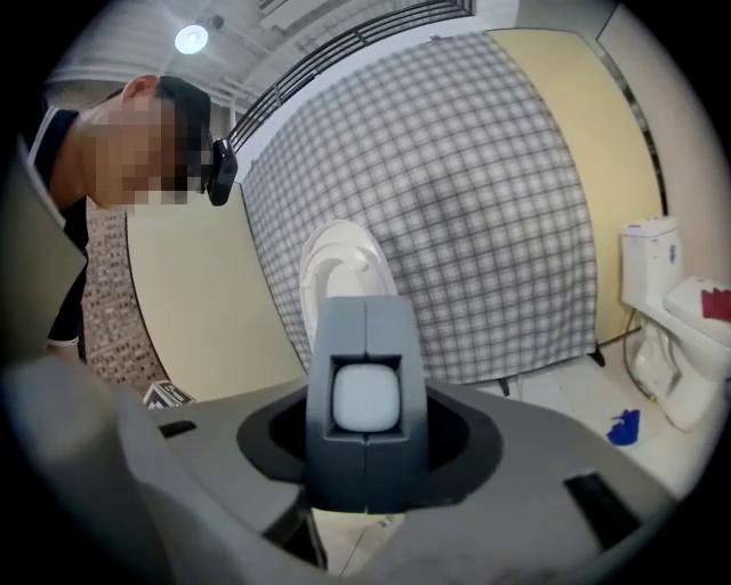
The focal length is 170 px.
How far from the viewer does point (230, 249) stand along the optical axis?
102.1cm

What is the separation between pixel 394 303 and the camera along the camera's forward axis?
87mm

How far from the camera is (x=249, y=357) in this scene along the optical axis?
98.5 cm

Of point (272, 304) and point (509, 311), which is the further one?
point (272, 304)

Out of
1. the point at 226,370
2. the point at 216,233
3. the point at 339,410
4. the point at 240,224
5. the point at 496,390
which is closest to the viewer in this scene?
the point at 339,410

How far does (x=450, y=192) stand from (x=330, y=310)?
0.713m

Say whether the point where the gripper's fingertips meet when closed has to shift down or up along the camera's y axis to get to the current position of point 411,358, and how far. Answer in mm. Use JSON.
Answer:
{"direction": "up", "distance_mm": 23}

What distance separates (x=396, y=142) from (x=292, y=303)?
111.6 cm

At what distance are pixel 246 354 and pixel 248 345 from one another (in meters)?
0.064

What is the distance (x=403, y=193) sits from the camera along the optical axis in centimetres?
64.0

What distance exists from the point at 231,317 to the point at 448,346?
1.289 m

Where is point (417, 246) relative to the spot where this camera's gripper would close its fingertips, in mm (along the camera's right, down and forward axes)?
(213, -237, 577)

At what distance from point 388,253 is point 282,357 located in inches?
44.21

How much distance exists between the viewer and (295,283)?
107.3 cm

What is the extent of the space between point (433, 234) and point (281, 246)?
0.919 m

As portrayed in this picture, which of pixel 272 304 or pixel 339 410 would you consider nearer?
pixel 339 410

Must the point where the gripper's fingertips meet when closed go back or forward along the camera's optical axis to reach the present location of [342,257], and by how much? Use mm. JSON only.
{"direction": "forward", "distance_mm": 442}

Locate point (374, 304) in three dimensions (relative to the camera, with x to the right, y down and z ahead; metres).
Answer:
(0.003, 0.007, 0.086)

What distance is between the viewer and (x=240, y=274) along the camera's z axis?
1.069 m

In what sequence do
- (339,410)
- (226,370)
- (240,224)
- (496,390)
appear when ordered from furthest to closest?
(240,224) → (226,370) → (496,390) → (339,410)

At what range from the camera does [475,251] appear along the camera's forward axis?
0.605m

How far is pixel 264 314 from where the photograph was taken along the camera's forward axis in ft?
3.869

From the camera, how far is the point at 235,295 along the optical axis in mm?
1010

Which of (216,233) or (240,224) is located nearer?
(216,233)

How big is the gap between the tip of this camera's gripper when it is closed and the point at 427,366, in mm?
856

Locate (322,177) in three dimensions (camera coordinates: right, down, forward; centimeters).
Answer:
(-22.2, -56.1, 75.1)

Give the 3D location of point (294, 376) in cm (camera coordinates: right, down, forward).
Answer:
(-59.2, 69.1, 124.8)
